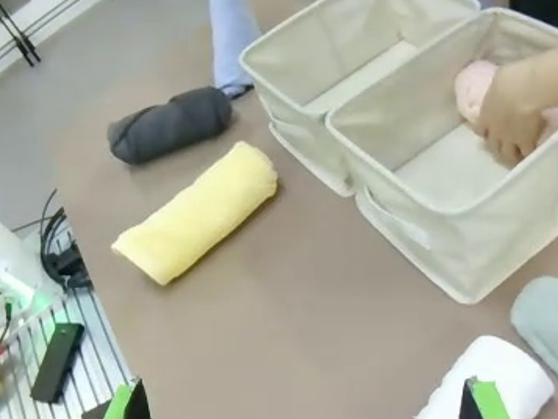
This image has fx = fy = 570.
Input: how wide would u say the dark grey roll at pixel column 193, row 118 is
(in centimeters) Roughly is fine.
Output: 8 cm wide.
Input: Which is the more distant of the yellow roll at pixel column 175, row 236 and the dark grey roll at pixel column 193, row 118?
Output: That would be the dark grey roll.
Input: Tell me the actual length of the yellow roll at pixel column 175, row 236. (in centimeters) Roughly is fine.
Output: I make the yellow roll at pixel column 175, row 236 about 21 cm.
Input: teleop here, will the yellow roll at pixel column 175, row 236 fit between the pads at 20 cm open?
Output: yes
